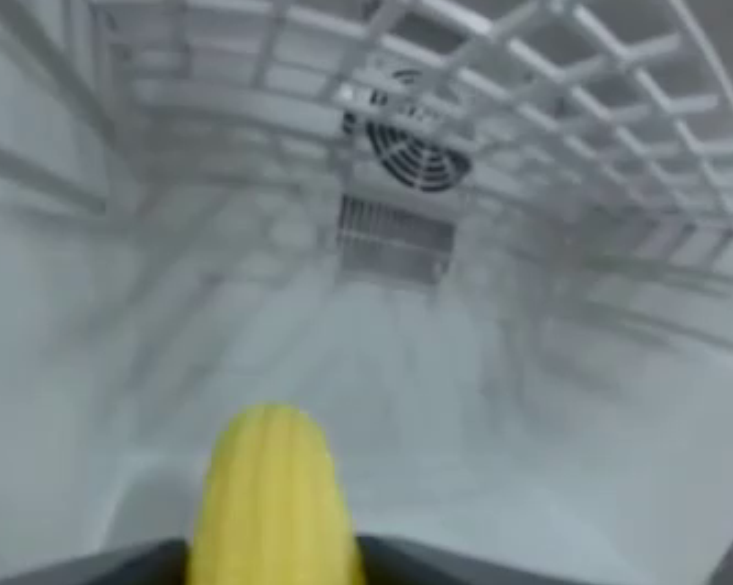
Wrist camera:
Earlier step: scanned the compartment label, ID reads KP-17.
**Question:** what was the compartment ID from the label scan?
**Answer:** KP-17

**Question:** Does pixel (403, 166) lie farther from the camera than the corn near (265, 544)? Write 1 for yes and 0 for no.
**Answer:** 1

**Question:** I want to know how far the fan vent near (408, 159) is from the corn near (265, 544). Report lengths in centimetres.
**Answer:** My estimate is 21.6 cm.

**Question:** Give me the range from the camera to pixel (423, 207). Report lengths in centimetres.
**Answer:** The depth is 22.8 cm.

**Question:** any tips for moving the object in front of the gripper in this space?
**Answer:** Hold it gently but securely and keep it low so it doesn't hit the shelf above.

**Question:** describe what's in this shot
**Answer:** A yellow, corn-like object at the bottom of the view inside a white fridge-like compartment, with a white wire shelf overhead and vents on the back wall.

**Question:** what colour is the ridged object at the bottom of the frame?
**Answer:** yellow

